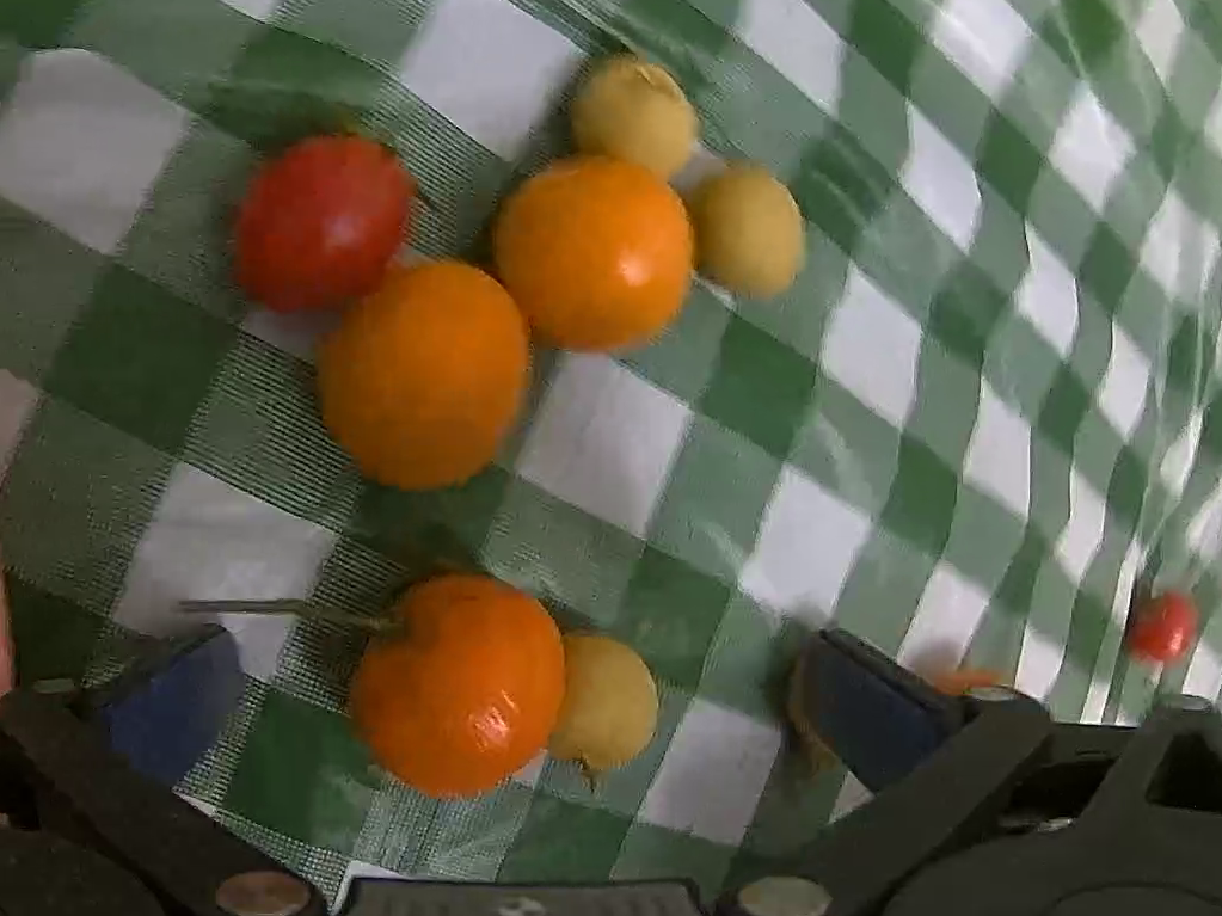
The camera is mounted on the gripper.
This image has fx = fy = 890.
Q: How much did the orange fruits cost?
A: I can't tell what they cost, because the photo shows no price.
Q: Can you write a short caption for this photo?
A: Orange, red and yellow fruits lie scattered on a checked cloth beneath an open gripper.
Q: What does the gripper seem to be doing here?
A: It seems to be reaching down with open jaws to pick up one of the round fruits.
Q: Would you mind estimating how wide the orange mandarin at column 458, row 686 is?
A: 4.0 cm
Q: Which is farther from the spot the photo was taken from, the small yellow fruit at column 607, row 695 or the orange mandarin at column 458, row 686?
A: The small yellow fruit
